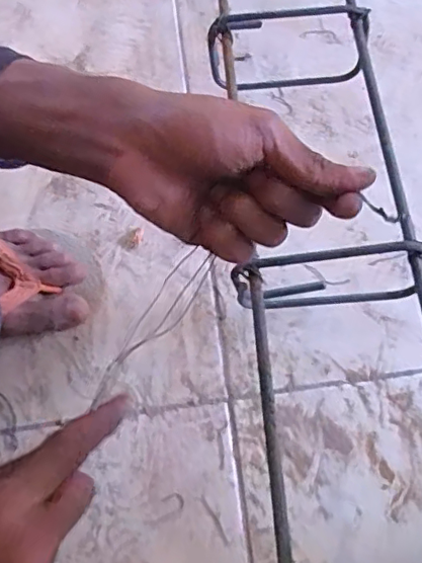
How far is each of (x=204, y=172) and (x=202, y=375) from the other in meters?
0.254

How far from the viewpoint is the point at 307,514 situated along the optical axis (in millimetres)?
443

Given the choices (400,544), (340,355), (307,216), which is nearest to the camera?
(307,216)

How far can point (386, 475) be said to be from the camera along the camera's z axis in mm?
451

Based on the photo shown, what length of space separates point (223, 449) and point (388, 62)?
41.7cm

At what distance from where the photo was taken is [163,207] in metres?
0.280

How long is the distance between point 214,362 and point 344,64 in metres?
0.346

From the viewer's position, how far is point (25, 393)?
48.1 centimetres

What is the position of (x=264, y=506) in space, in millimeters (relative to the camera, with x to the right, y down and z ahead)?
(40, 162, 449)

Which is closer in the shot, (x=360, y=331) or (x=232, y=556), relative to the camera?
(x=232, y=556)

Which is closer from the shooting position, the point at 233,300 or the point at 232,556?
the point at 232,556

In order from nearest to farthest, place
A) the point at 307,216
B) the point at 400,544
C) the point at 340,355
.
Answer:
1. the point at 307,216
2. the point at 400,544
3. the point at 340,355

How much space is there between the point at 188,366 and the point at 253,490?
104 millimetres

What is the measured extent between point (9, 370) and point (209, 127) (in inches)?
12.65

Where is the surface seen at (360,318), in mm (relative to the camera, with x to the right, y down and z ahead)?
(127, 29, 492)

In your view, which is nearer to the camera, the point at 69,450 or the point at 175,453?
the point at 69,450

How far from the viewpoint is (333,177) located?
260 mm

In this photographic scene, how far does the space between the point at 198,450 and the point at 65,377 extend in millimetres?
122

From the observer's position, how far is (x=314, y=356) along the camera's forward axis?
48.2 cm

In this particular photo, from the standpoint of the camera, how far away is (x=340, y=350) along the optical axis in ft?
1.587

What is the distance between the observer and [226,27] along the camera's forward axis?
46.8 centimetres

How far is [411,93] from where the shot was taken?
56.8 centimetres

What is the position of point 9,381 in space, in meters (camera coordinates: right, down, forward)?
(-0.163, 0.078, 0.485)
